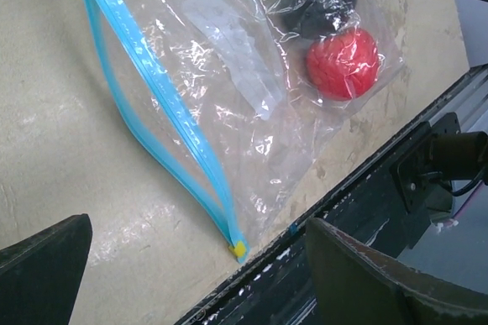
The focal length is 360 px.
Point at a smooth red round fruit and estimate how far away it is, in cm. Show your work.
Position in the image: (342, 57)
Edges: (310, 79), (378, 54)
Span in pixels = sqrt((378 - 310)**2 + (79 - 54)**2) = 72 px
Physical span ~ 6.6 cm
Depth = focal length * physical span / span in pixels = 360 * 6.6 / 72 = 33.0 cm
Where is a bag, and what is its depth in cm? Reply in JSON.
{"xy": [258, 77], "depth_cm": 32.7}
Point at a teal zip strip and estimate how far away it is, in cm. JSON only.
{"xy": [104, 2], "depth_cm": 19.5}
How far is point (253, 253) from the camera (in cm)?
31.9
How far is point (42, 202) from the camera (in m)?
0.221
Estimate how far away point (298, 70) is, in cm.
35.8
